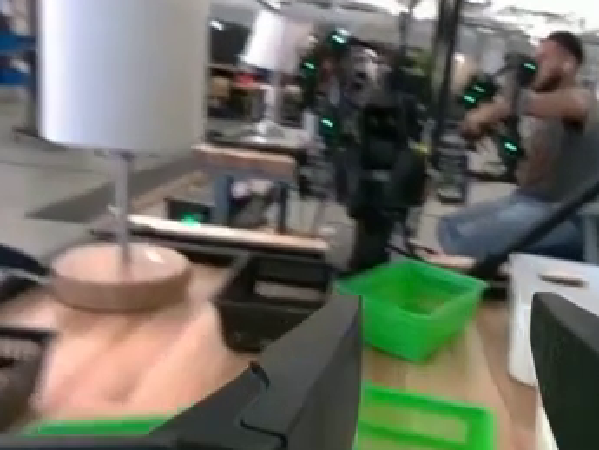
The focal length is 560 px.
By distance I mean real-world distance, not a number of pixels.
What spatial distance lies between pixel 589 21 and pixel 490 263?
12.104 ft

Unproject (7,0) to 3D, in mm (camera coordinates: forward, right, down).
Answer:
(4943, -2277, -1789)

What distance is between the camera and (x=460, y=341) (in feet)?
1.999

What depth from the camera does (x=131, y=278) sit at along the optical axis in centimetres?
64.4

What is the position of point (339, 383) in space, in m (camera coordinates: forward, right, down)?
(0.079, 0.006, 0.022)

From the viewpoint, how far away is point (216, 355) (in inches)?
21.51

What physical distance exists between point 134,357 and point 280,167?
134.7 cm

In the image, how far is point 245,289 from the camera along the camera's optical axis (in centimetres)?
66.1

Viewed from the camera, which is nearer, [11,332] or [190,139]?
[11,332]

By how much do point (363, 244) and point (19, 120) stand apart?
6.039m

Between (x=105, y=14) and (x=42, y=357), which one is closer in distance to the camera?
(x=42, y=357)

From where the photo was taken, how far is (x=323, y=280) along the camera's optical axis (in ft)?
2.282

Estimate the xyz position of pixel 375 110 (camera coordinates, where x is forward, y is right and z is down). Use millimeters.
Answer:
(581, 81, -119)

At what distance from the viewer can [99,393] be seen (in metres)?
0.482

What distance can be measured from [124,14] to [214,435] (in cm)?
58.0

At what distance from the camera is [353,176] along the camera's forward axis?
0.606m

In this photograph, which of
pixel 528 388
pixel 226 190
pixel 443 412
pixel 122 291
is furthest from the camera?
pixel 226 190

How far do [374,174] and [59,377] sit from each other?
343mm

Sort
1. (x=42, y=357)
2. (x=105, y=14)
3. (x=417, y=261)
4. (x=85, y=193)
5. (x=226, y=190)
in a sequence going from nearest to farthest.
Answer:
1. (x=42, y=357)
2. (x=105, y=14)
3. (x=417, y=261)
4. (x=226, y=190)
5. (x=85, y=193)

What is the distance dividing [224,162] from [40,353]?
1.453 meters

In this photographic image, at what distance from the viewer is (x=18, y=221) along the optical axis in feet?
12.009

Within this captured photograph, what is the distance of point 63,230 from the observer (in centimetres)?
358.8

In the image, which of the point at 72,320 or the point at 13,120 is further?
the point at 13,120
